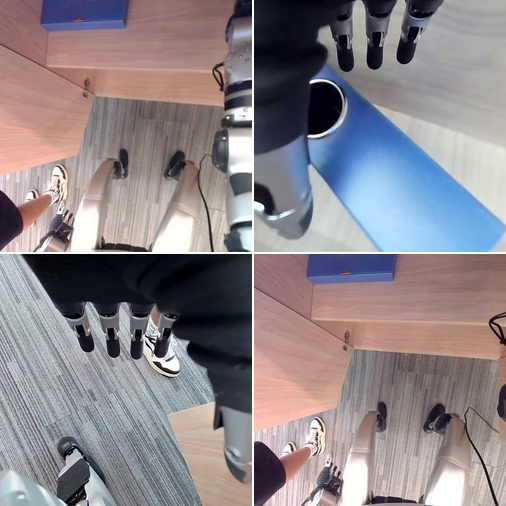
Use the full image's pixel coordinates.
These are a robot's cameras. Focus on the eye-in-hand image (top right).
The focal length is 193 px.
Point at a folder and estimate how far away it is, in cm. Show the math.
Location: (404, 186)
Endpoints: (353, 217), (418, 146)
Apparent span = √((418 − 353)² + (217 − 146)²) = 96 px
Physical span ≈ 6.2 cm
Depth = focal length × physical span ÷ apparent span = 193 × 6.2 ÷ 96 = 12.5 cm
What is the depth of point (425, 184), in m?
0.11
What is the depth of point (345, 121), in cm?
15.4
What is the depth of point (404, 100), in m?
0.31
